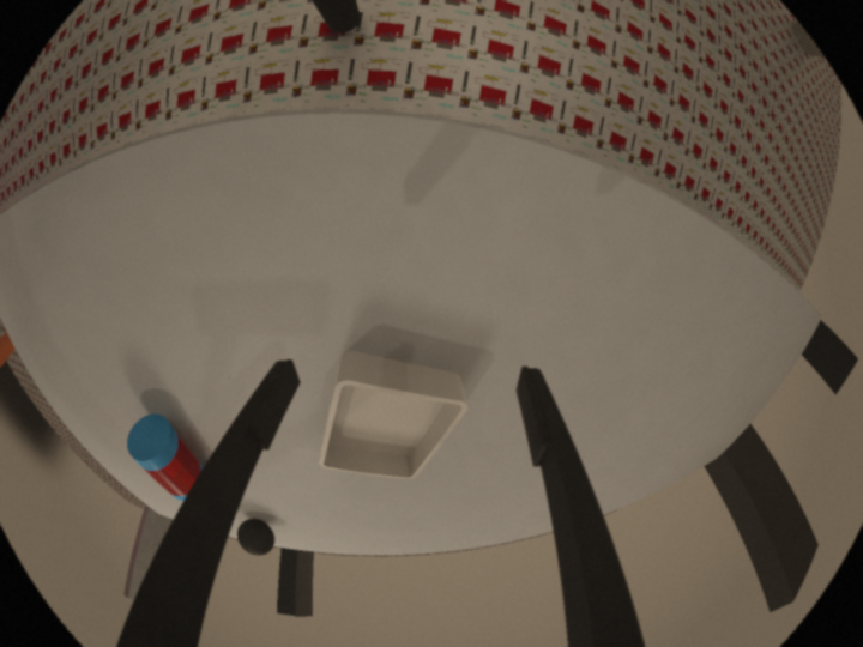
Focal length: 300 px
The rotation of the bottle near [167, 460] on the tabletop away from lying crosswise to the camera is 82°.
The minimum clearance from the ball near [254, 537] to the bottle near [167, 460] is 11.3 cm.
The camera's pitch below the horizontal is 54°.
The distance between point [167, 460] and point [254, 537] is 20.7 cm.
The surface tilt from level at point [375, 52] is 0°.
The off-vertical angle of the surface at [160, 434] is 0°.
